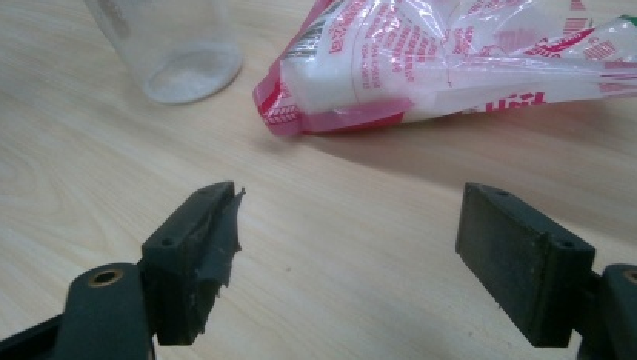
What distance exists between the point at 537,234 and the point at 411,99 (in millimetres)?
100

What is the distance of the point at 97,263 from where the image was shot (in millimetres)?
162

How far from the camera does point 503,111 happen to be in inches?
7.65

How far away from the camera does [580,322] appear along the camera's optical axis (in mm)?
66

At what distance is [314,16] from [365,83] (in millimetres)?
101

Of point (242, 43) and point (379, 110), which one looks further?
point (242, 43)

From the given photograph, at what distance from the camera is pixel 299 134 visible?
0.201 m

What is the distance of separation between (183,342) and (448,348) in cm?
9.8

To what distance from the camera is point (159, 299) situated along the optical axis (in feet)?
0.217

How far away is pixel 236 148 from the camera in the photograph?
0.659 ft

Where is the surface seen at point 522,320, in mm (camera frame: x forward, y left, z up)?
(72, -44, -31)

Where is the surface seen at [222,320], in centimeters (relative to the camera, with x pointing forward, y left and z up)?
(13.9, 4.0, -5.9)

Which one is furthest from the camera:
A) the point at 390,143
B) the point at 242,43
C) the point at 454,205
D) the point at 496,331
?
the point at 242,43

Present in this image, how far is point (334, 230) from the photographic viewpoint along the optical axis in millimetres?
159

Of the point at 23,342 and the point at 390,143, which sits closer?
the point at 23,342

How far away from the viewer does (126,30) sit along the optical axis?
190mm

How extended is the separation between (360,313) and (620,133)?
16.7 cm
